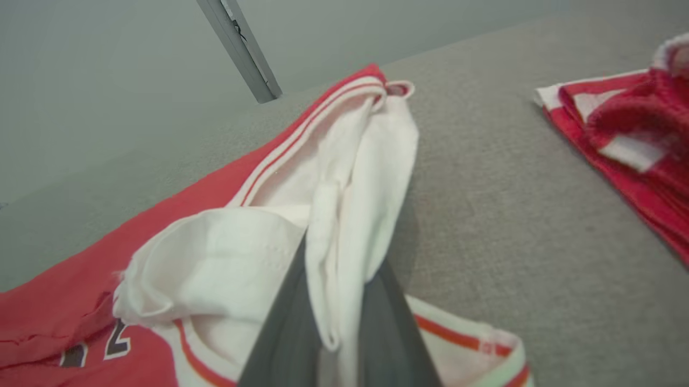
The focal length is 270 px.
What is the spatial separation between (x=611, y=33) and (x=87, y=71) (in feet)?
2.732

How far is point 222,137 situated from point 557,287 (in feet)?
0.984

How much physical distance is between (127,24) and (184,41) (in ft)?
0.329

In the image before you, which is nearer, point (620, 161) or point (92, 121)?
point (620, 161)

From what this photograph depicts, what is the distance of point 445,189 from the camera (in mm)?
148

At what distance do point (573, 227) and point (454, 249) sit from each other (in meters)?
0.053

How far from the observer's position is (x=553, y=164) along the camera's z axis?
13.9 centimetres

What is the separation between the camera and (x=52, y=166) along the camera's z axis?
2.277 feet

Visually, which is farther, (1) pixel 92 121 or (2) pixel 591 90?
(1) pixel 92 121

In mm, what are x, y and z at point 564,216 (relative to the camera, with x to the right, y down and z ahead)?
(102, 12, 120)

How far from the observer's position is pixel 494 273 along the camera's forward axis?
0.370 ft

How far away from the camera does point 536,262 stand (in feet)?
0.364

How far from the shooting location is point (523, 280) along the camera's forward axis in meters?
0.108

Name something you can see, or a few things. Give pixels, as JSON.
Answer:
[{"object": "white fabric", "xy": [344, 215]}]

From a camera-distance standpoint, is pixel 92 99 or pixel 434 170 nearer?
pixel 434 170

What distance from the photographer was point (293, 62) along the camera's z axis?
0.550m

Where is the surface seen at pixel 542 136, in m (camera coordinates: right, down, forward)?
(0.117, -0.032, 0.153)

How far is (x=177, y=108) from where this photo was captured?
602 millimetres
